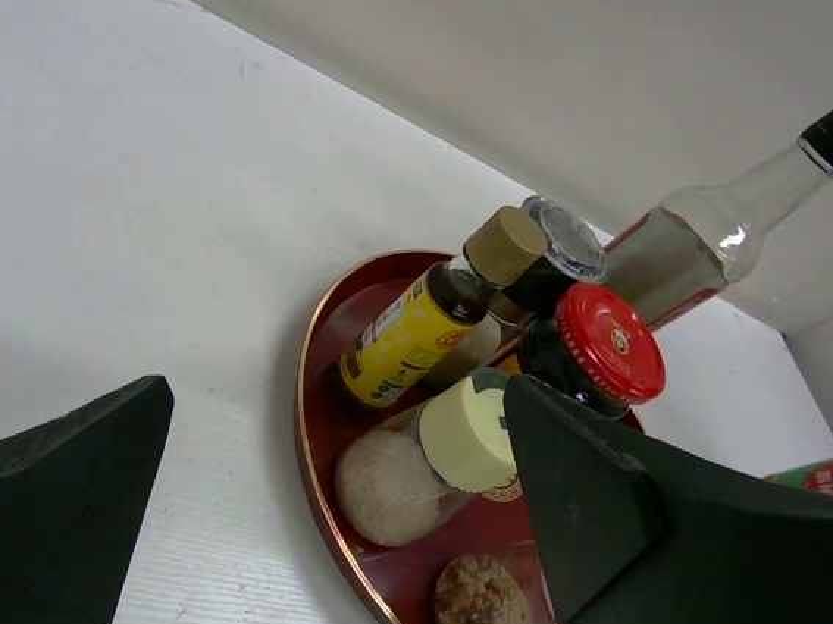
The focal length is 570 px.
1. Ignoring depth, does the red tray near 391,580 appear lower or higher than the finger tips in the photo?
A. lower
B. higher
A. lower
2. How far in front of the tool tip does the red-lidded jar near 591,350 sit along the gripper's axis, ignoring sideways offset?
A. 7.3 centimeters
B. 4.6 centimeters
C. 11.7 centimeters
A. 7.3 centimeters
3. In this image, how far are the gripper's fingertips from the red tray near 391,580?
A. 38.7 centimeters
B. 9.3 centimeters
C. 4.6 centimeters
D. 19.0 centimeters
D. 19.0 centimeters
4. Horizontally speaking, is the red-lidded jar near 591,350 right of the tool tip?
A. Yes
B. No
A. Yes
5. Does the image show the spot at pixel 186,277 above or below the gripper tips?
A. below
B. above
B. above
